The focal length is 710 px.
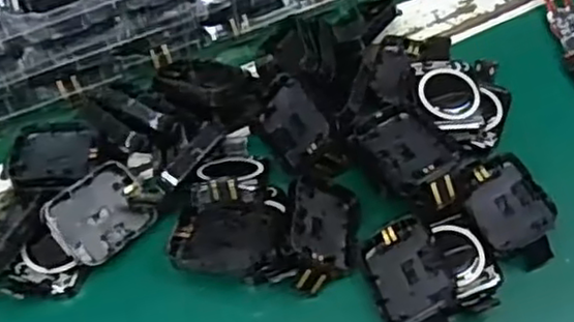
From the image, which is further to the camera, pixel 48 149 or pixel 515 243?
pixel 48 149

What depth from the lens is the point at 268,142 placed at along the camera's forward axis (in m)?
0.335

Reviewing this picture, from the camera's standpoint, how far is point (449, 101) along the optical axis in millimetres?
326

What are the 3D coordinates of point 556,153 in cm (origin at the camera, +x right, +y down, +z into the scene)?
(12.7, -0.3, 32.9)

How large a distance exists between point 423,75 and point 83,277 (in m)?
0.175

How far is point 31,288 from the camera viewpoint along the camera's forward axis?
296 mm

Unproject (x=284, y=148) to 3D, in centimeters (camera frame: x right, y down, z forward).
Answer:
(-0.1, -0.6, 33.5)

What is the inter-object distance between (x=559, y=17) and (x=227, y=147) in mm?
191

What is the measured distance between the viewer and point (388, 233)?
0.971 ft

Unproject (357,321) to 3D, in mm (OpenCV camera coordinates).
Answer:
(29, 65, 288)

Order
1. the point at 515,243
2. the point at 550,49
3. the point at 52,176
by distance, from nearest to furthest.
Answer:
the point at 515,243 < the point at 52,176 < the point at 550,49

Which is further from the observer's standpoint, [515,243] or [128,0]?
[128,0]

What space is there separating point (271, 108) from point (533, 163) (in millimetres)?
125

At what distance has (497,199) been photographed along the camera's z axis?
1.009 feet

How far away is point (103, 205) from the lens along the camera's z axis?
12.07 inches

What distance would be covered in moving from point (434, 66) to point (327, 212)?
0.088 m

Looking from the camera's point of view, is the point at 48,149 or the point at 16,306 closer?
the point at 16,306

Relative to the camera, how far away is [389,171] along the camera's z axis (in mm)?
297

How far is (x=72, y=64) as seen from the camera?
34.5cm

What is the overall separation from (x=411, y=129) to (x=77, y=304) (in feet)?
0.524

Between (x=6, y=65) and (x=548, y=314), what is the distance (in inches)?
10.20

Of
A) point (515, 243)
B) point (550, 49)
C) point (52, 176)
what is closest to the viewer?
point (515, 243)

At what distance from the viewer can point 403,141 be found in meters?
0.307
